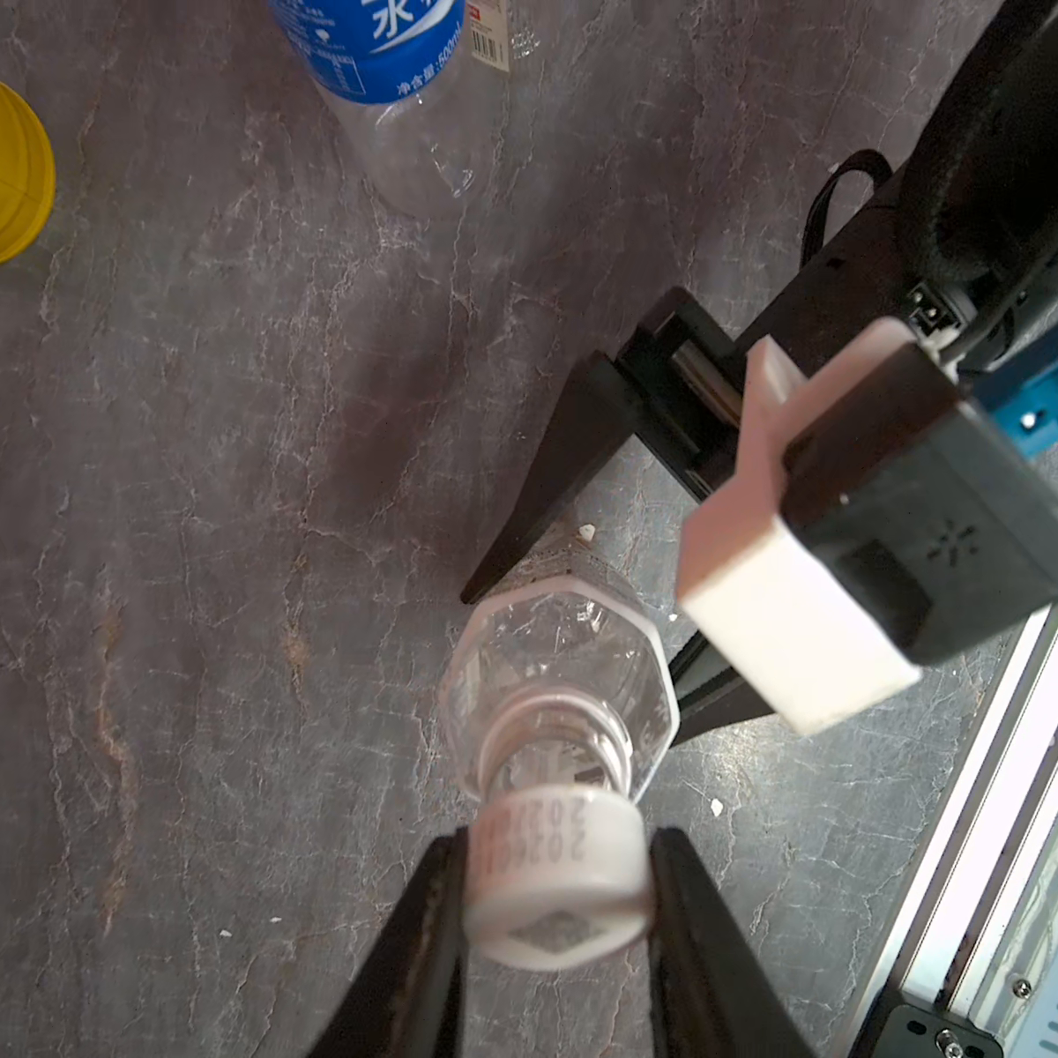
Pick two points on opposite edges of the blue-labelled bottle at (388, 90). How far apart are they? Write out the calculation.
Physical span ≈ 5.4 cm
Edge pixels: (339, 120), (462, 48)
Span in pixels = √((462 − 339)² + (120 − 48)²) = 143 px
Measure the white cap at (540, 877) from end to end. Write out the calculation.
Physical span ≈ 2.5 cm
Edge pixels: (466, 877), (651, 877)
Span in pixels = 651 − 466 = 185 px
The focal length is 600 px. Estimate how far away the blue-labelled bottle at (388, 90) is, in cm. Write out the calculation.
Distance = focal length × physical span ÷ span in pixels = 600 × 5.4 ÷ 143 = 22.7 cm
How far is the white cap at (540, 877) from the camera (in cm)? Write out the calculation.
Distance = focal length × physical span ÷ span in pixels = 600 × 2.5 ÷ 185 = 8.1 cm
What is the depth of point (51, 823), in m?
0.327
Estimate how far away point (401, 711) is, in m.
0.324
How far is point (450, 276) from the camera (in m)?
0.312
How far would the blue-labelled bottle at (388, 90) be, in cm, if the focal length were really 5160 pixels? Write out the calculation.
Distance = focal length × physical span ÷ span in pixels = 5160 × 5.4 ÷ 143 = 194.9 cm
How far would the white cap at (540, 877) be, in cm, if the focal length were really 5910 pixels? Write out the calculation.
Distance = focal length × physical span ÷ span in pixels = 5910 × 2.5 ÷ 185 = 79.9 cm
